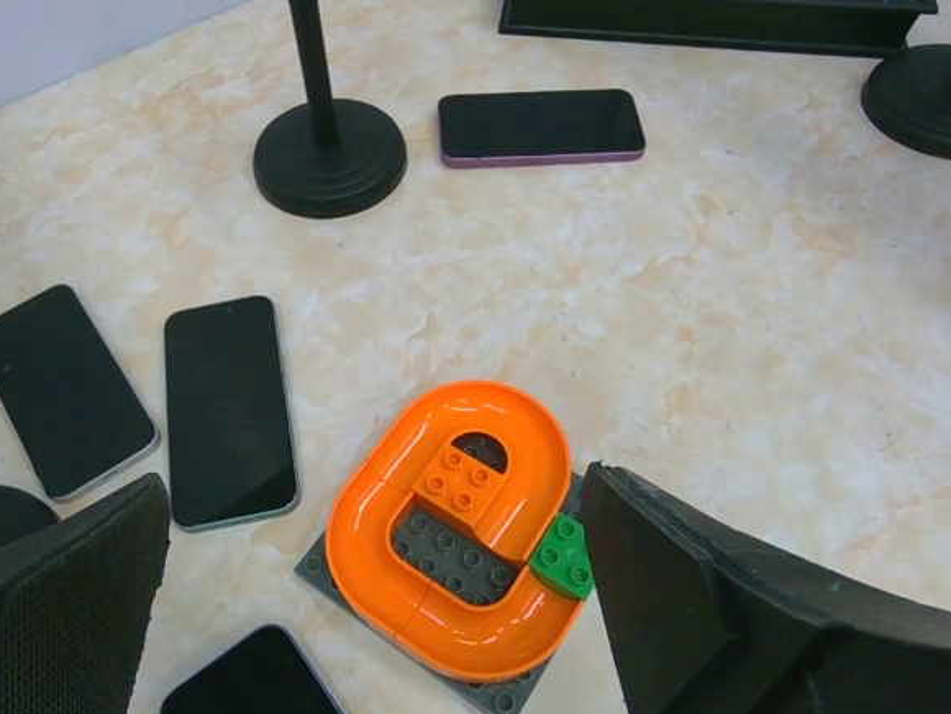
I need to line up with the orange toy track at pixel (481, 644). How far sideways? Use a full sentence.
The TCP must translate sideways to align with the orange toy track, by 4.4 centimetres right.
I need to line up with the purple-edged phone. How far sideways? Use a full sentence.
The TCP must translate sideways to align with the purple-edged phone, by 13.4 centimetres right.
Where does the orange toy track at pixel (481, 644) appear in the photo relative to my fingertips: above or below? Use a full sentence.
The orange toy track at pixel (481, 644) appears below the fingertips in the photo.
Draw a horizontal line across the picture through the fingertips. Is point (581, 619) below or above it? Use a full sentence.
Point (581, 619) appears below the fingertips in the picture.
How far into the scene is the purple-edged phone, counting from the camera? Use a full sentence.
From the viewpoint of this photo, the purple-edged phone is 51.7 centimetres away.
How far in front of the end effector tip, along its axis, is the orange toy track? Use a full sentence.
The along-axis distance from the fingertips to the orange toy track works out to 3.9 centimetres.
